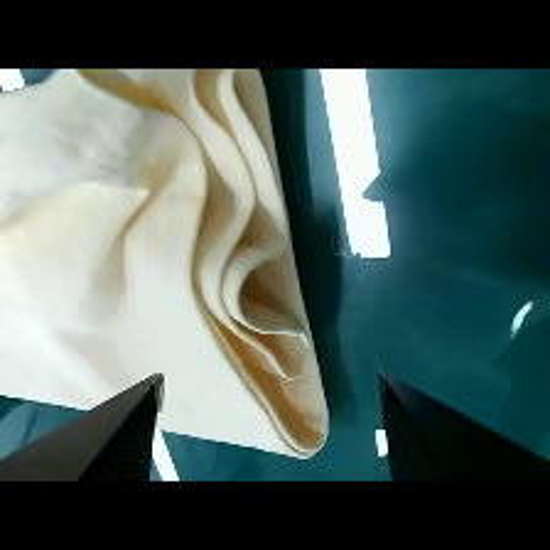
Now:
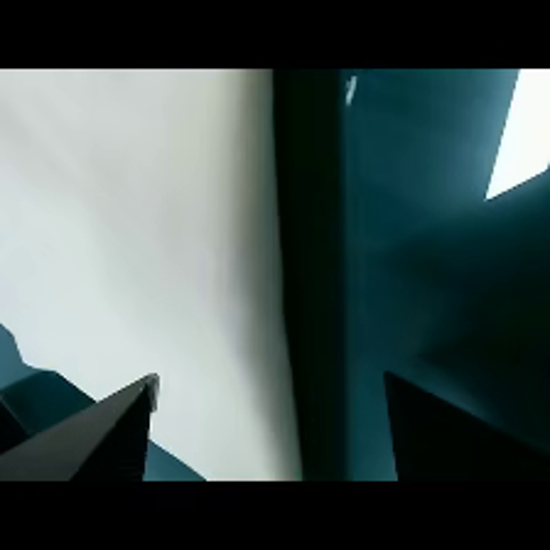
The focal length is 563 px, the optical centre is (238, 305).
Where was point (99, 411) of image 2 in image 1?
on the gripper
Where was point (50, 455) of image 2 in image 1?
on the gripper
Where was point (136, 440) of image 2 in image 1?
on the gripper
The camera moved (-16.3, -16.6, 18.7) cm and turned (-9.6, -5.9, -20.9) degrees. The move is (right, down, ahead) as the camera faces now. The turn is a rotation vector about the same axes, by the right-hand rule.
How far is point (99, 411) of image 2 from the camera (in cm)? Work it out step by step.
Same point in image 1: it moves with the camera, so can't triangulate
Depth ≈ 13.9 cm
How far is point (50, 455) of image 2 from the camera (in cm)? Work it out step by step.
Same point in image 1: it moves with the camera, so can't triangulate
Depth ≈ 11.5 cm
